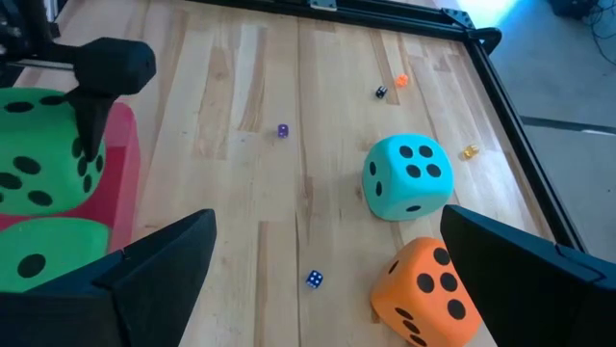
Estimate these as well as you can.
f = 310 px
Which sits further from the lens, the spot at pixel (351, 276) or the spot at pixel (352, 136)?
spot at pixel (352, 136)

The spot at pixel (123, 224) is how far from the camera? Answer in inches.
12.0

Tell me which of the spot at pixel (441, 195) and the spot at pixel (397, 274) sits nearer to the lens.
spot at pixel (397, 274)

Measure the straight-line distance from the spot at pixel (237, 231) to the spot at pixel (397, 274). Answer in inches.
6.9

